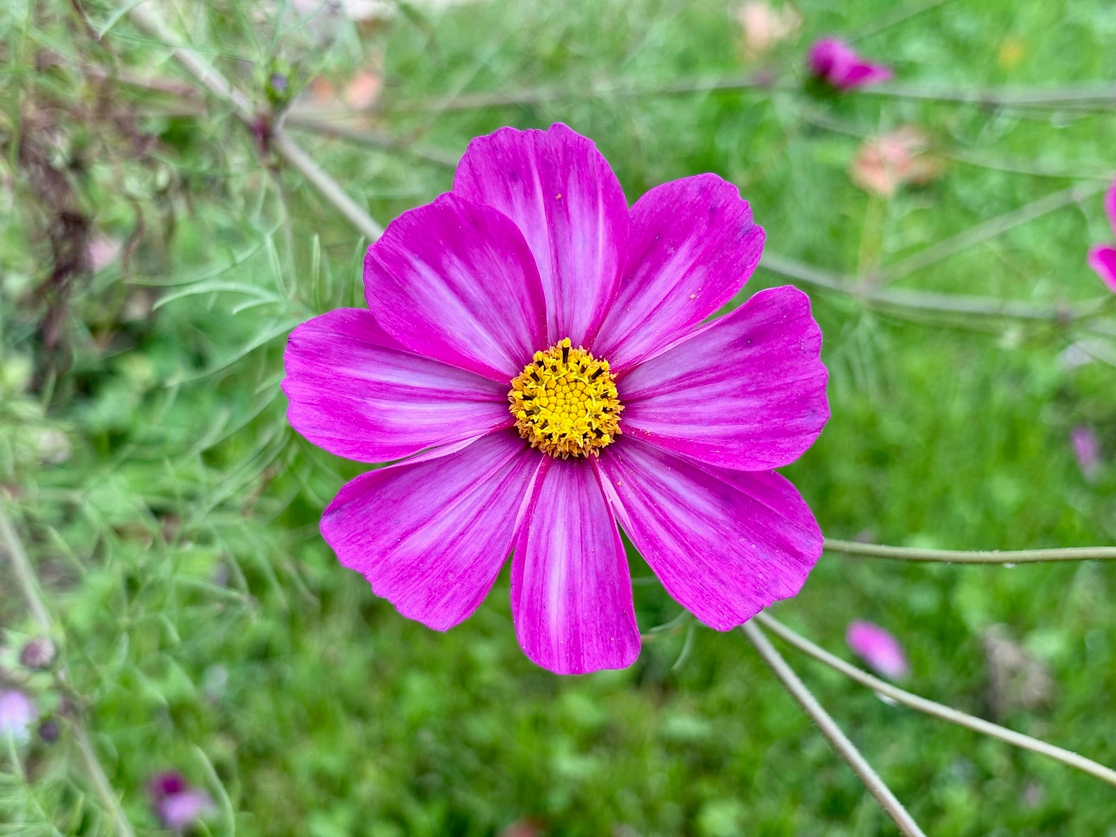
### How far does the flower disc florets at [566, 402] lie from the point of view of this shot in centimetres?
roughly 17.7 cm

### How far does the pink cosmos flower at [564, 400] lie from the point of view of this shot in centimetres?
roughly 17.7 cm

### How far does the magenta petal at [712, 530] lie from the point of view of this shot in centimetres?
roughly 17.1 cm

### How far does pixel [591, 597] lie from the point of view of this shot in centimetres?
roughly 16.9 cm

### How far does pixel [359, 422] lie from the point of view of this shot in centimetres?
roughly 16.7 cm

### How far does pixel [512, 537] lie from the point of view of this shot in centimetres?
roughly 17.3 cm

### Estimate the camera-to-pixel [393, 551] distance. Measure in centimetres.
roughly 16.8 cm

